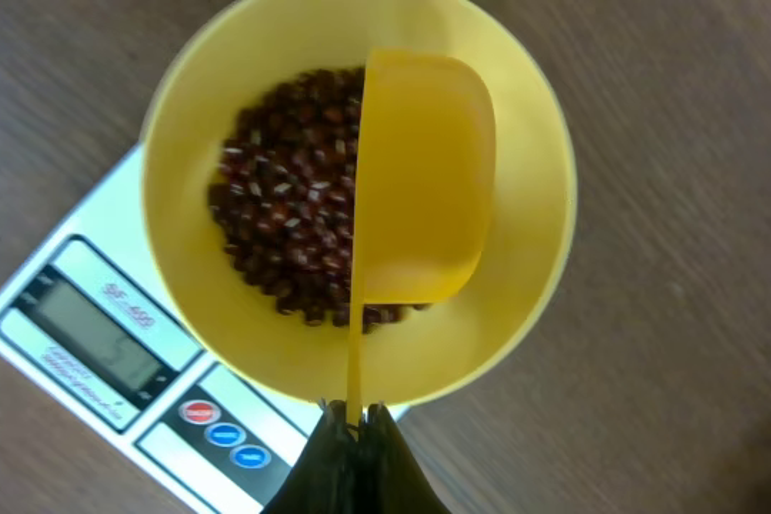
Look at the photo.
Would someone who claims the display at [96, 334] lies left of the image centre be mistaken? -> no
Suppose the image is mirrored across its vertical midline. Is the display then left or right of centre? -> right
